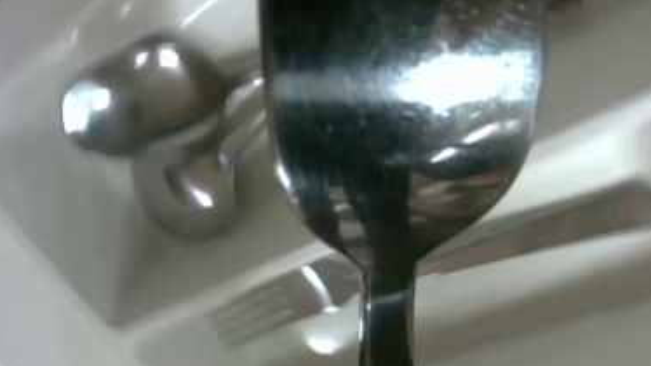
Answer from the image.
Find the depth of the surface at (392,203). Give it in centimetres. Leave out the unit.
8
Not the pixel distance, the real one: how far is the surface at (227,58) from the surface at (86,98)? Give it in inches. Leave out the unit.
2
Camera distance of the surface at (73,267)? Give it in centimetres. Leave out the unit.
24
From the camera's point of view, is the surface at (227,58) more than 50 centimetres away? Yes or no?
No.
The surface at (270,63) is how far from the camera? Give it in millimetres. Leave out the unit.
76
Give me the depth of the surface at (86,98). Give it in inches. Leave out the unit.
9
